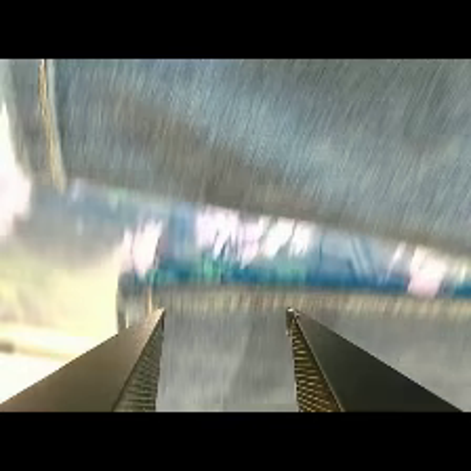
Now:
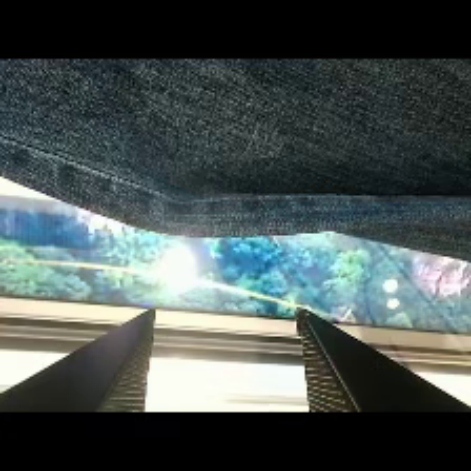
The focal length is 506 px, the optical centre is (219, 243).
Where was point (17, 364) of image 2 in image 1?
out of view
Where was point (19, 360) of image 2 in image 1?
out of view
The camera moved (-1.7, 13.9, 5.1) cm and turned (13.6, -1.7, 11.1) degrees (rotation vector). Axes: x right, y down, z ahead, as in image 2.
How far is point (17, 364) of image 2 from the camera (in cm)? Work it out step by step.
Same point in image 1: out of view, so can't triangulate
Estimated depth ≈ 29.7 cm
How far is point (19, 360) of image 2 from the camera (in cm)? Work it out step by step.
Same point in image 1: out of view, so can't triangulate
Estimated depth ≈ 29.6 cm
